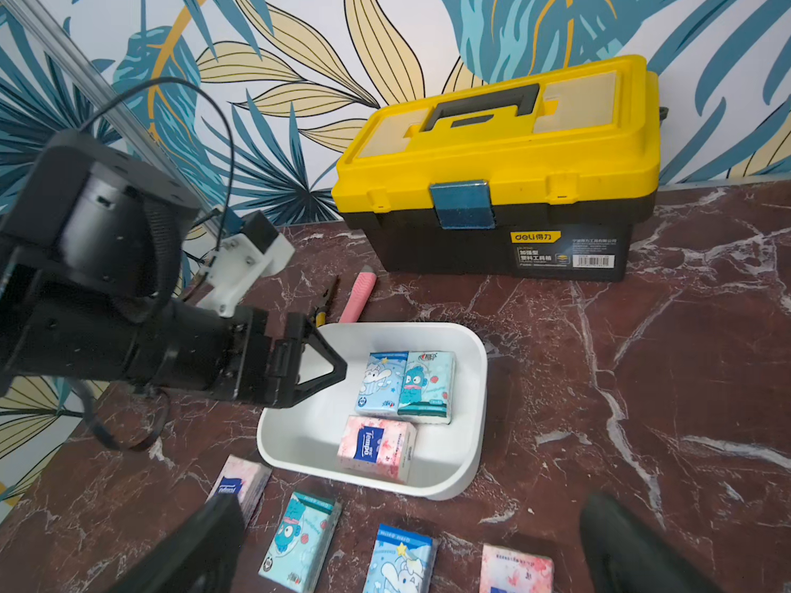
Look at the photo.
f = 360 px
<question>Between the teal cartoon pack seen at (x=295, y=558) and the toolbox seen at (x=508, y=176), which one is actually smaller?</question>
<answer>the teal cartoon pack</answer>
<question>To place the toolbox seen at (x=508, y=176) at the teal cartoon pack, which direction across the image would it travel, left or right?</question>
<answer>left</answer>
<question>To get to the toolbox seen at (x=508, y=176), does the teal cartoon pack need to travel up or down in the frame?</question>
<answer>up</answer>
